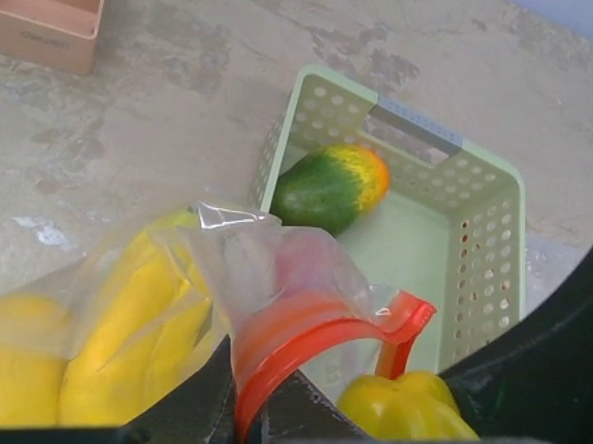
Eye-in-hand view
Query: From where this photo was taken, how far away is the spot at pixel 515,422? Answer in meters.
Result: About 0.171 meters
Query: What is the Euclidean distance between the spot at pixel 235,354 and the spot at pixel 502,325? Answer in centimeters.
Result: About 33.9 centimeters
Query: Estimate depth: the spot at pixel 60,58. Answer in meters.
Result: About 0.386 meters
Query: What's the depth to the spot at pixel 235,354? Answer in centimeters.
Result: About 11.3 centimeters
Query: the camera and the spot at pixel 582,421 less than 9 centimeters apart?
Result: No
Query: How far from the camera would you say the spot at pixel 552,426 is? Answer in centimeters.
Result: About 17.2 centimeters
